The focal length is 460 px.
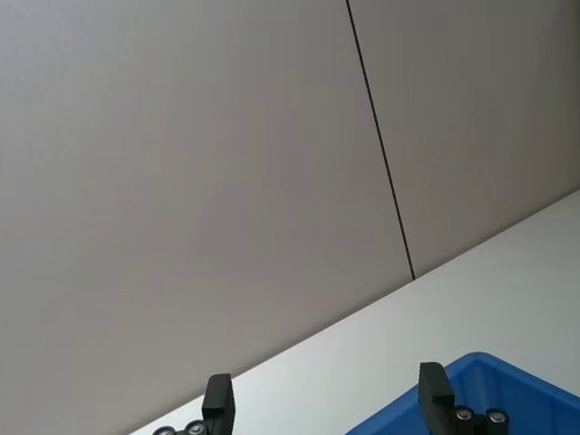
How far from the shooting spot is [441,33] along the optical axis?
606 millimetres

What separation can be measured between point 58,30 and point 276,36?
220 mm

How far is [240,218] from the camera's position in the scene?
1.723 ft

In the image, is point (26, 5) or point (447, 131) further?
point (447, 131)

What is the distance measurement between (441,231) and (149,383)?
1.433ft

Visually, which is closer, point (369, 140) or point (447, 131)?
point (369, 140)

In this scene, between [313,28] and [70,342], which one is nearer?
[70,342]

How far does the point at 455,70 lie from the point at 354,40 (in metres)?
0.16

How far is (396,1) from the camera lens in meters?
0.57

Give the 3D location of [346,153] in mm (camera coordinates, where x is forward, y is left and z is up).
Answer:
(573, -71, 79)

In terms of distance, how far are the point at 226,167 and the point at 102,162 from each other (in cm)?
12.8

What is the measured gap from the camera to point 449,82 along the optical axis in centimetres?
62.3

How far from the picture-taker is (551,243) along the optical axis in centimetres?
62.3

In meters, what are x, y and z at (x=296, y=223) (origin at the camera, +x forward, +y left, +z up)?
(0.556, -0.008, -0.007)

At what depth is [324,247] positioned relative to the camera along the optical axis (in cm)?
57.7

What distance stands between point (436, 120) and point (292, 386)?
15.62 inches

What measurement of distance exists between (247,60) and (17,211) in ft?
0.91

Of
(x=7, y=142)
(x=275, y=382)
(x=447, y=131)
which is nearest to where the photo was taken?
(x=7, y=142)

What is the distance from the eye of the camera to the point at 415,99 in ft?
1.99

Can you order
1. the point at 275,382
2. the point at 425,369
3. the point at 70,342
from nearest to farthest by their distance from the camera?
the point at 425,369
the point at 70,342
the point at 275,382

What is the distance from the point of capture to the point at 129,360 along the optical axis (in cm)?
48.7

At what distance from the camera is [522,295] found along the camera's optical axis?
529 mm

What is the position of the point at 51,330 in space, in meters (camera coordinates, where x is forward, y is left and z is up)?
(0.448, 0.233, -0.111)
